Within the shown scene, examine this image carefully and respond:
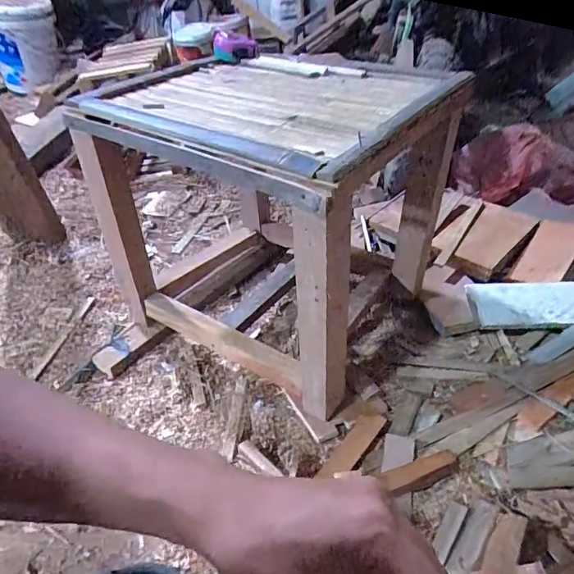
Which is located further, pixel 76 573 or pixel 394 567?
pixel 76 573

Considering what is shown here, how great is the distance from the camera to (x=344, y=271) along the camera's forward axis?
0.474 metres

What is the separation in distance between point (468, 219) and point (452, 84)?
0.396 meters

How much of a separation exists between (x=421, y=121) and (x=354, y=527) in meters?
0.435

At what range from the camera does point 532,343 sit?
28.11 inches

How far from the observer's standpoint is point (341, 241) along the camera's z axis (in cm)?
44.7

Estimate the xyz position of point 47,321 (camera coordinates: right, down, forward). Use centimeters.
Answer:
(-42.5, 6.2, 81.1)

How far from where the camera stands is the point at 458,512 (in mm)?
521

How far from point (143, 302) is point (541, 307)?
633mm

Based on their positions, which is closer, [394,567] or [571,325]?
[394,567]

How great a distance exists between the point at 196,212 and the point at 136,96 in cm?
54.7

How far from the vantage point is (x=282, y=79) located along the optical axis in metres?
0.652

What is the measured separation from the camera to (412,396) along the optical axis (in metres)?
0.659

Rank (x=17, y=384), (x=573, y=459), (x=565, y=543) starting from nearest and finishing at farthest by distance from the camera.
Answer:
(x=17, y=384) → (x=565, y=543) → (x=573, y=459)

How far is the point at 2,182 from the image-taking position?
0.924 metres

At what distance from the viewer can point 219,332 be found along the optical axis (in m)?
0.669

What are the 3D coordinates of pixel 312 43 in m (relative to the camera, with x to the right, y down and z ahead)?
(0.100, -0.946, 1.776)

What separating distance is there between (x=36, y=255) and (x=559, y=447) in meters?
0.981

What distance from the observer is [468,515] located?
517 mm

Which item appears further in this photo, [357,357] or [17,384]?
[357,357]

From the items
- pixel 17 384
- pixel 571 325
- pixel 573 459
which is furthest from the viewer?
pixel 571 325

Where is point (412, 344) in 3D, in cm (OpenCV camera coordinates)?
(20.2, 9.3, 74.0)

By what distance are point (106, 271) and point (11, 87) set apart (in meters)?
2.061
